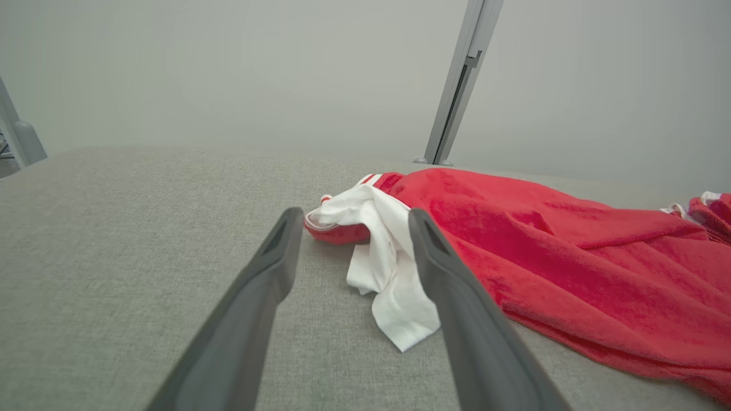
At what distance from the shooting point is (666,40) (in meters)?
0.579

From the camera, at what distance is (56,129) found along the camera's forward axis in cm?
64.1

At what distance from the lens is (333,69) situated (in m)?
0.596

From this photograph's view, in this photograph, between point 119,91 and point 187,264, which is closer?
point 187,264

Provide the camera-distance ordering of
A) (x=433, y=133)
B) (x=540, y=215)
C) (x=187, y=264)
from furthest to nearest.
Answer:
(x=433, y=133), (x=540, y=215), (x=187, y=264)

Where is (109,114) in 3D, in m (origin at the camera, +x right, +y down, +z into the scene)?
(-0.594, -0.195, 0.628)

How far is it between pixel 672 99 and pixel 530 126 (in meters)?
0.364

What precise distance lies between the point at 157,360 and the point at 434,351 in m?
0.158

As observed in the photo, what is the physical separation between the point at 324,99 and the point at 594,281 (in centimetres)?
57.8

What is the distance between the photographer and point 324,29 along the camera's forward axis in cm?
55.2

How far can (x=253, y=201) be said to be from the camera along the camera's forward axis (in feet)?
0.893

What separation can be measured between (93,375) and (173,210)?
0.141 meters

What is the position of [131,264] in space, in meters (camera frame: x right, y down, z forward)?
(-0.167, 0.048, 0.195)

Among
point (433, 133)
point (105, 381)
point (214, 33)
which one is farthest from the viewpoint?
point (433, 133)

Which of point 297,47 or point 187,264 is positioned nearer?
point 187,264

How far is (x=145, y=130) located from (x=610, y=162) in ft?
3.967

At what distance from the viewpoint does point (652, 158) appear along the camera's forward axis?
0.746 meters

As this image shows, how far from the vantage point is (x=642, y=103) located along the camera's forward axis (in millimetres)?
660

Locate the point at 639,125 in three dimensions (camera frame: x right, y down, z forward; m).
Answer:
(0.712, -0.188, 0.692)

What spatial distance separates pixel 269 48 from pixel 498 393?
656 mm

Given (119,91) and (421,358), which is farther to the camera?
(119,91)

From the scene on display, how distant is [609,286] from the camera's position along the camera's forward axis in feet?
0.640

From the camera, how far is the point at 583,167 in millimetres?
759
